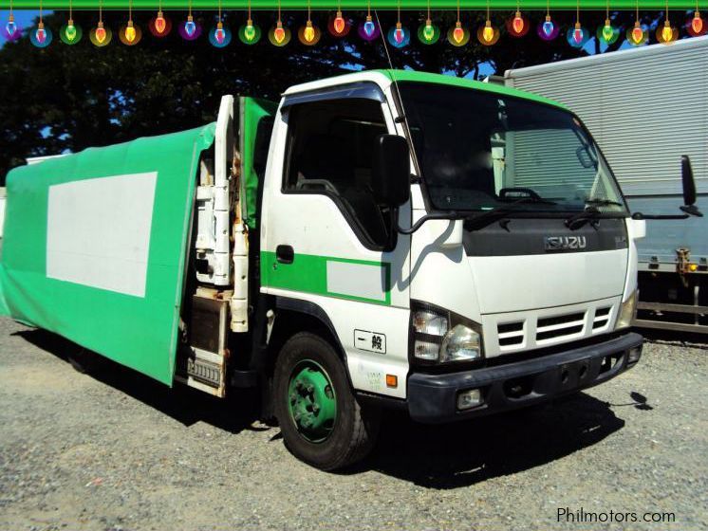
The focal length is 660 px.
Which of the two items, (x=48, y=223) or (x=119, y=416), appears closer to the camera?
(x=119, y=416)

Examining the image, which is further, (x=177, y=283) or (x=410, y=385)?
(x=177, y=283)

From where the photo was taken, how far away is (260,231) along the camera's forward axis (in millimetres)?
4684

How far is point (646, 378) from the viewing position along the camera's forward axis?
6.76 metres

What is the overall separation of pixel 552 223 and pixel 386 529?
6.74ft

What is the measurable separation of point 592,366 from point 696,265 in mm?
4366

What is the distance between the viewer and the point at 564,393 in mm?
3961

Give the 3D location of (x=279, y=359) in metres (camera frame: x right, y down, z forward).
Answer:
(-0.52, 0.66, 4.58)

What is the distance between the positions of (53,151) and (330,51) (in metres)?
21.1

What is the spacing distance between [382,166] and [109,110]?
23861mm

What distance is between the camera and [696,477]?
4.26 m

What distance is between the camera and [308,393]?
14.3ft

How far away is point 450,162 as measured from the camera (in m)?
3.92

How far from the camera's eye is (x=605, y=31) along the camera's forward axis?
816 centimetres

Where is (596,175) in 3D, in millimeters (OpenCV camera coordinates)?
(1738, -643, 4703)

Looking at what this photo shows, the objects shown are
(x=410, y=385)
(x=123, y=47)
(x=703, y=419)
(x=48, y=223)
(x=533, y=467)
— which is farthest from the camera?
(x=123, y=47)

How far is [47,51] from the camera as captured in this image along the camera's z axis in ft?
77.9

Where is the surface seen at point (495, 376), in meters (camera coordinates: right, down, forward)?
(0.78, 0.62, 3.62)

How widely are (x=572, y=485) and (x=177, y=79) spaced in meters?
12.4

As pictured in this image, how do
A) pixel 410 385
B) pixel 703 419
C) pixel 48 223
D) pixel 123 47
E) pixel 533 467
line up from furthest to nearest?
pixel 123 47, pixel 48 223, pixel 703 419, pixel 533 467, pixel 410 385

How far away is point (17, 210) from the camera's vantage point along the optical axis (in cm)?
812

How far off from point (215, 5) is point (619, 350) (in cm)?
710

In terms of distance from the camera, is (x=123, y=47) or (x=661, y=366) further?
(x=123, y=47)
